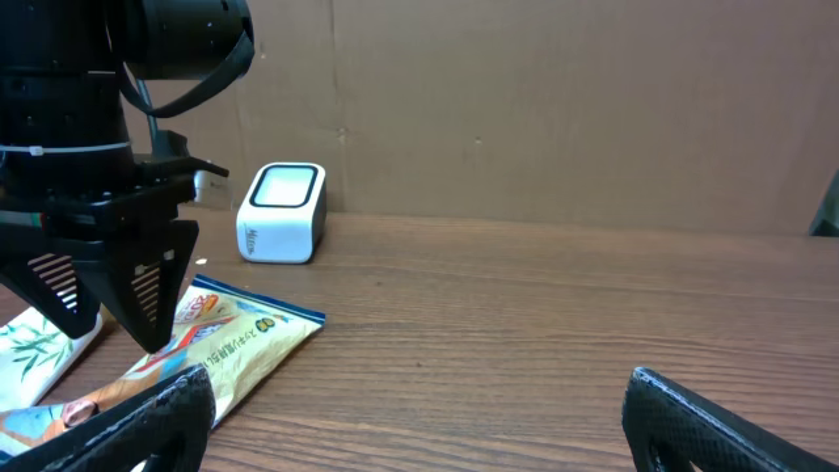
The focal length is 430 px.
The packet seen at (237, 329) sits 0.33 meters from the camera.
The side offset from the fingertips to the packet seen at (237, 329) works out to 0.14 meters left.
